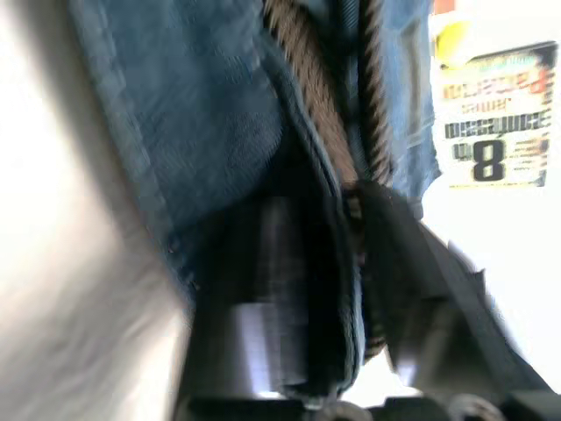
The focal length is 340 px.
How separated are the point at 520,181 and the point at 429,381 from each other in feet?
2.690

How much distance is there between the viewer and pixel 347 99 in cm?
13.1

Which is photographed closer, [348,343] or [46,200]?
[46,200]

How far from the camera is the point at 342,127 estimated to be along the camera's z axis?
0.123 m

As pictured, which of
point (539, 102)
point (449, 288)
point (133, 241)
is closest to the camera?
point (449, 288)

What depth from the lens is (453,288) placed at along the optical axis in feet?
0.213

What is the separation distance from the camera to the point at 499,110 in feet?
2.223

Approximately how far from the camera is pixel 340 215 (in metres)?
0.095

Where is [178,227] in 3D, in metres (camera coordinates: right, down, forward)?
(-0.024, 0.005, 0.081)

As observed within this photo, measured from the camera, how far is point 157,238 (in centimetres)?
7.8

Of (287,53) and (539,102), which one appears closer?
(287,53)

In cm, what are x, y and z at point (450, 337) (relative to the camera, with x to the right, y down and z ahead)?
(3.2, 2.5, 6.5)

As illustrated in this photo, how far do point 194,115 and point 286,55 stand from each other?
3.2 centimetres

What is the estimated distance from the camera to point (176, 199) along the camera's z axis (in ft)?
0.264

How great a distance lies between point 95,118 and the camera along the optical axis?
7.4 centimetres

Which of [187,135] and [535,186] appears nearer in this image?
[187,135]

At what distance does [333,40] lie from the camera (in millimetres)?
123

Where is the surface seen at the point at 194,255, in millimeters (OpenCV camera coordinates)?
(-21, 12, 83)

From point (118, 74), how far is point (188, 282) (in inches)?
1.88

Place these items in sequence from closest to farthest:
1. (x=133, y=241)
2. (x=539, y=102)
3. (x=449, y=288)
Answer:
1. (x=449, y=288)
2. (x=133, y=241)
3. (x=539, y=102)

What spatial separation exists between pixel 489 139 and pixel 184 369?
2.634 ft

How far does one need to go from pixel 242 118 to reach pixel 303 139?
0.059 feet
